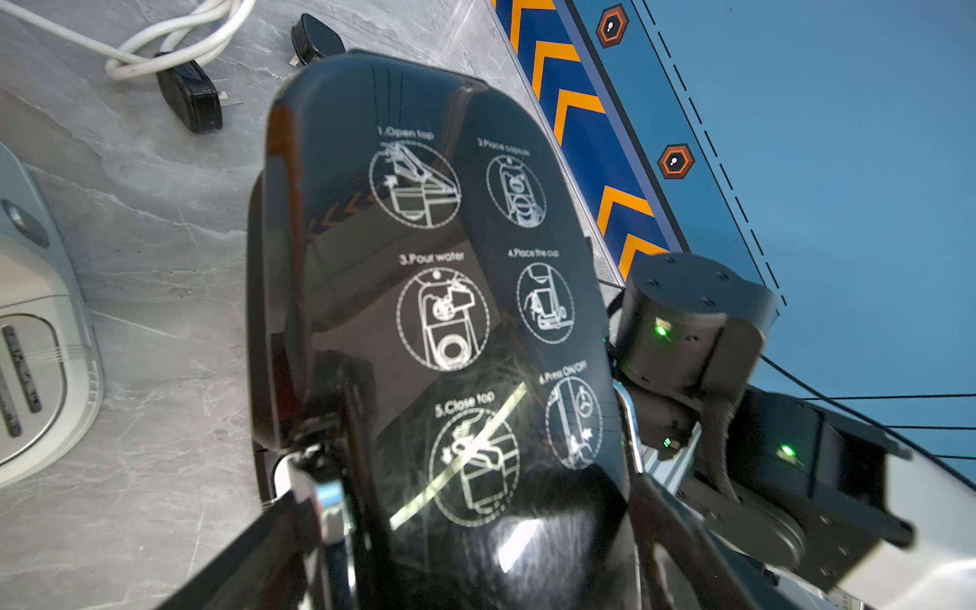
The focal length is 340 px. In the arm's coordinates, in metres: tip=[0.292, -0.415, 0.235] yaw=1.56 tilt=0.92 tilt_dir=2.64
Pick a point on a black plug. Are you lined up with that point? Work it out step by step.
Black plug: at (188, 90)
Going straight down, the gripper lands at: (477, 492)
Offset right in the image ≈ -0.130 m
Offset up in the image ≈ 0.227 m
Image right, in the arm's axes = (cos(yaw), sin(yaw)) = (cos(1.56), sin(1.56)) = (0.011, 1.000)
Image up, in the arm's axes = (-sin(yaw), cos(yaw)) = (-1.000, 0.011)
Move = offset right × image right + offset up × image up = -0.130 × (0.011, 1.000) + 0.227 × (-1.000, 0.011) = (-0.228, -0.128) m
Target = tip + move = (0.292, -0.415) + (-0.228, -0.128) = (0.064, -0.543) m
Distance to move = √((-0.228)² + (-0.128)²) = 0.261 m
Lined up (within 0.02 m)? 0.261 ≥ 0.02, so no
